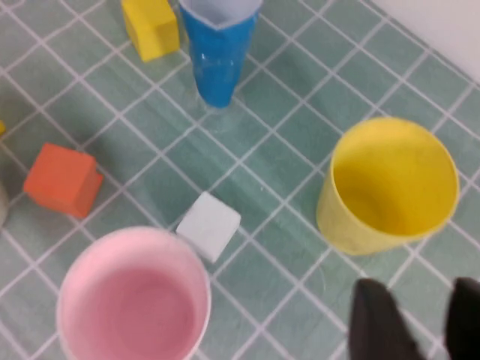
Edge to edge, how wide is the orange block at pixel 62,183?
About 0.051 metres across.
